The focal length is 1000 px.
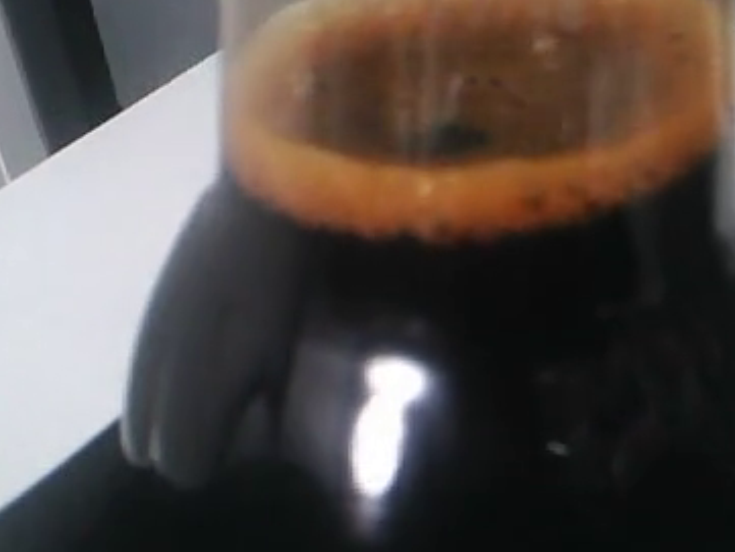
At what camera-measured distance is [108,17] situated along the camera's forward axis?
103.8 cm

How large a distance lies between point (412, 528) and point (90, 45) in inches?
40.94

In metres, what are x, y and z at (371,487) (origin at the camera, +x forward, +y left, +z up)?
(0.081, 0.000, -0.016)

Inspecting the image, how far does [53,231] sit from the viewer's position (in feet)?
1.893

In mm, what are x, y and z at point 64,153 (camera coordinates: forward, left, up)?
(658, 192, 79)

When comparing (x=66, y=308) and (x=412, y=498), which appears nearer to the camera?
(x=412, y=498)

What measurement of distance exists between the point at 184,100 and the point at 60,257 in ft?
0.604

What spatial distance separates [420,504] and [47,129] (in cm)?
106.3

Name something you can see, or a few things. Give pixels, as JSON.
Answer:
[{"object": "soy sauce bottle", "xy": [475, 355]}]

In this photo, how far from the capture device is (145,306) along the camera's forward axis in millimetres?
505

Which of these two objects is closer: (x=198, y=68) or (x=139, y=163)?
(x=139, y=163)

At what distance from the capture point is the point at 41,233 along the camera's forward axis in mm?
577

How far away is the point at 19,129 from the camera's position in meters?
1.052

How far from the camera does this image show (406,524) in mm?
79

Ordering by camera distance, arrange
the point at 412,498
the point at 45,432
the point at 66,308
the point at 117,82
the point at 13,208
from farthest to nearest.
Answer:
1. the point at 117,82
2. the point at 13,208
3. the point at 66,308
4. the point at 45,432
5. the point at 412,498

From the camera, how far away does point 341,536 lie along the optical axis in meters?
0.081

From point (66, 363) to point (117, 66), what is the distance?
654 millimetres

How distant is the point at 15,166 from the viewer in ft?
3.479
